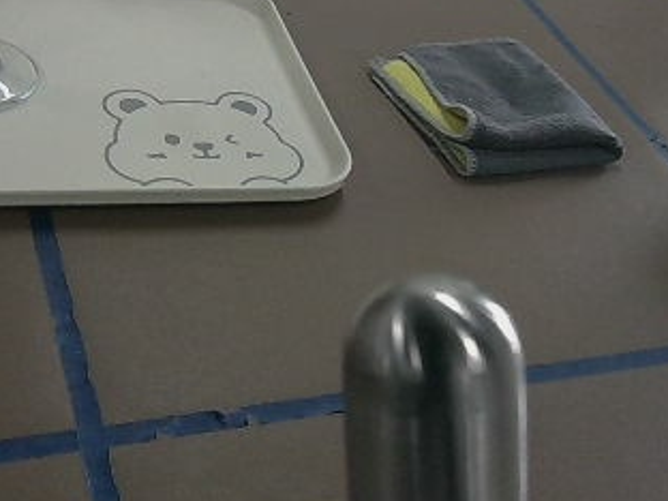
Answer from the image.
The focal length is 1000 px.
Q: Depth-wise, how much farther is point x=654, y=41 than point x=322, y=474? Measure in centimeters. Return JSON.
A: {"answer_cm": 38.6}
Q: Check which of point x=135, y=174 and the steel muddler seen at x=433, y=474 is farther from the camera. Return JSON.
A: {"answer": "point x=135, y=174"}
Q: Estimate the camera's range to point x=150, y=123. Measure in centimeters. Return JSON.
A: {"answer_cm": 52.6}
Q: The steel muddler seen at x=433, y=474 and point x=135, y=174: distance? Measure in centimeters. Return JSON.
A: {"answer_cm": 39.1}
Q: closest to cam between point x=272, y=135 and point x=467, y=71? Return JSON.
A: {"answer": "point x=272, y=135"}
